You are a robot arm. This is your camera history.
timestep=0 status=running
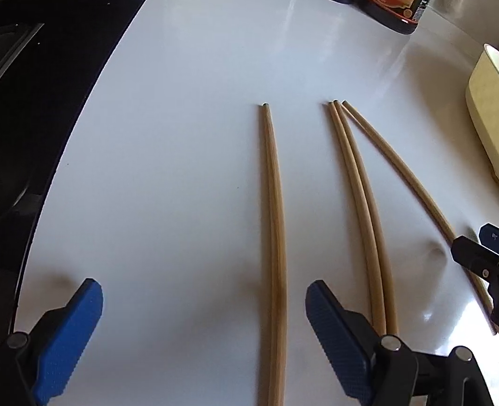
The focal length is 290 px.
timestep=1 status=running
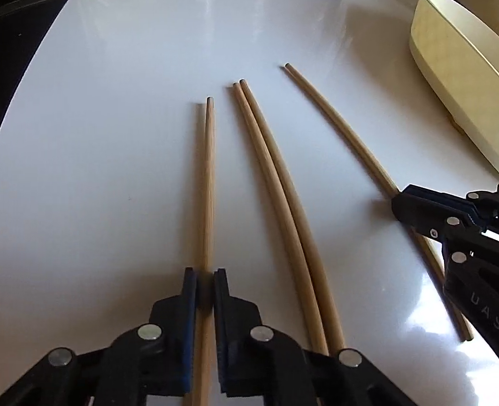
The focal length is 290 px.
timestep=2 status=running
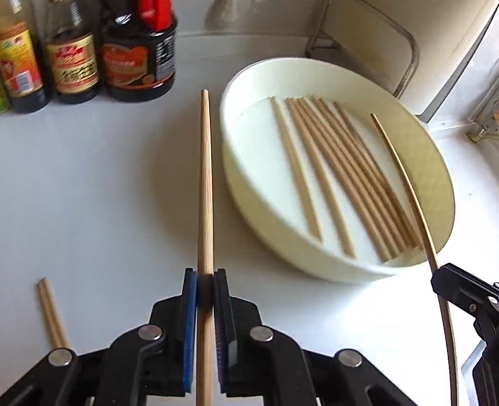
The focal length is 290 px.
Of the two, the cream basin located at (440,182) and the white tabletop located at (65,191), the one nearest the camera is the white tabletop.
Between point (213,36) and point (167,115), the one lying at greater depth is point (213,36).
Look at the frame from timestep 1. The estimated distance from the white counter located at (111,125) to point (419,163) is 22 cm.
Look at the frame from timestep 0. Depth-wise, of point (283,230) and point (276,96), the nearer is point (283,230).
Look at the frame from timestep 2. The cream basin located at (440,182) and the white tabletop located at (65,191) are 44 cm apart.
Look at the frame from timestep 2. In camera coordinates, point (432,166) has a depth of 33 cm.
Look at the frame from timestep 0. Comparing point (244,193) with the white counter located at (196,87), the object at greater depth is the white counter located at (196,87).
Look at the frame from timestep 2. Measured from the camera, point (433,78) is 32 cm away.
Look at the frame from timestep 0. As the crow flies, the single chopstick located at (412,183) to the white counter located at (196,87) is 17 cm.
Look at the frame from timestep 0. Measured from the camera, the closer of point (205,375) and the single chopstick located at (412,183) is point (205,375).
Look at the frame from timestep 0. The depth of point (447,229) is 18 cm.
